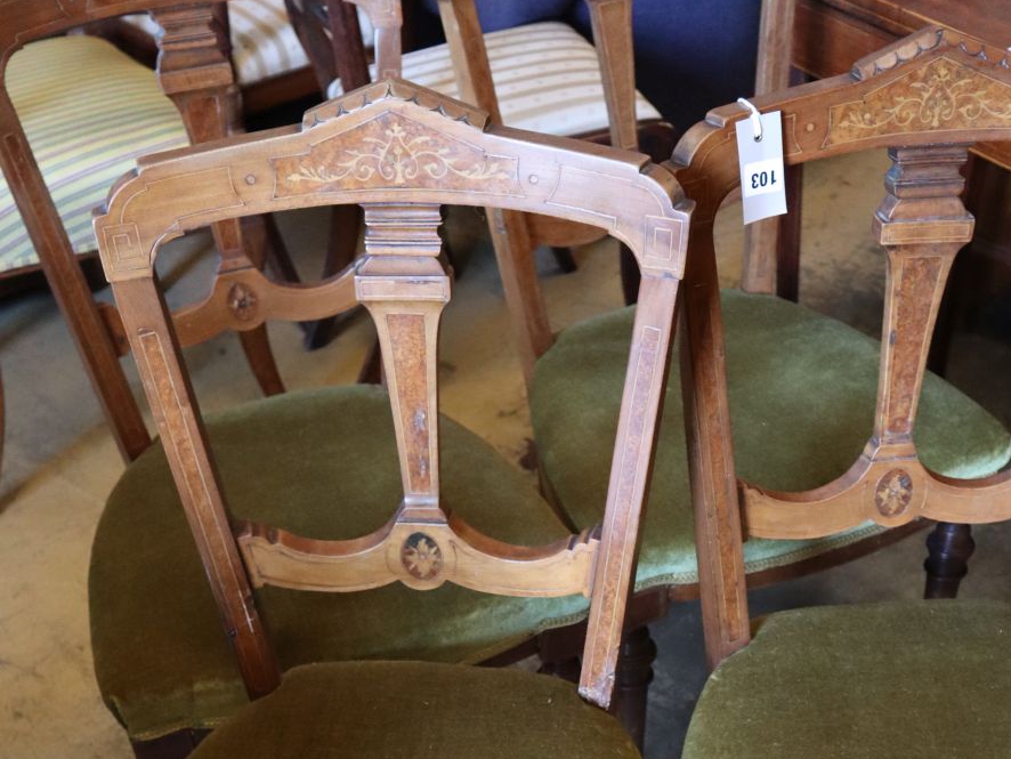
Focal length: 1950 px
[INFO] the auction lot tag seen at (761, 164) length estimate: 0.09 m
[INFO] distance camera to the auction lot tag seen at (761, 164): 1.46 m
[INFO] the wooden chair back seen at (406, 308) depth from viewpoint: 1.48 m
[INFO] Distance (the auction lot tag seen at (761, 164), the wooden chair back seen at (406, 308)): 0.29 m
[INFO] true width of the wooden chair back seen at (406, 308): 0.42 m
